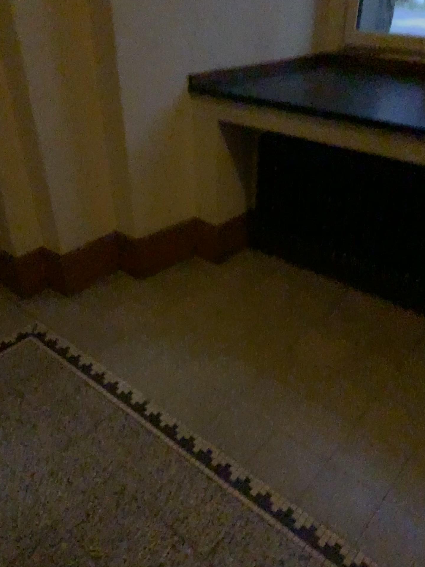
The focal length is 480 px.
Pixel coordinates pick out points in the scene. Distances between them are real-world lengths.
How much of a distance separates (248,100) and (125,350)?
4.34ft

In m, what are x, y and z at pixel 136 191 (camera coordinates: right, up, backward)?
(-0.38, 0.46, -2.37)

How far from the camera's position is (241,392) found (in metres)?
1.84

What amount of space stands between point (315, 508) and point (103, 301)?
138 centimetres

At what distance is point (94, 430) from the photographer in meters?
1.69

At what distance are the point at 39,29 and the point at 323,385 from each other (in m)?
1.78

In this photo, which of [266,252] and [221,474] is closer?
[221,474]

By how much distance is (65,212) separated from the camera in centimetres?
226

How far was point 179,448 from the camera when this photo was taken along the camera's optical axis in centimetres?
163

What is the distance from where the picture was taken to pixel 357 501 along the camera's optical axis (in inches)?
57.7

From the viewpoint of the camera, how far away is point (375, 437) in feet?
5.47

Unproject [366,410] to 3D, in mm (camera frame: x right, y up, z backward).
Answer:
(568, -468, -1765)

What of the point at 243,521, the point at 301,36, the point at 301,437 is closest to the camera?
the point at 243,521

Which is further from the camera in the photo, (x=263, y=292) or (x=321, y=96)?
(x=321, y=96)

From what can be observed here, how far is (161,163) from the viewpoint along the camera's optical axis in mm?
2355

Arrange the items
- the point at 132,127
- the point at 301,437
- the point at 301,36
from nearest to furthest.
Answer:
the point at 301,437 → the point at 132,127 → the point at 301,36

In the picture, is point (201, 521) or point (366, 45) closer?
point (201, 521)

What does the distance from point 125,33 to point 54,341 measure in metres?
1.34

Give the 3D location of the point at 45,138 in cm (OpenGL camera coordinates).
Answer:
(-71, 62, -203)

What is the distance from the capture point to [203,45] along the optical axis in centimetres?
223

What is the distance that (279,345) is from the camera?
207cm

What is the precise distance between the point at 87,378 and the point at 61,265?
705 millimetres

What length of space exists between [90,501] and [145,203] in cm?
144
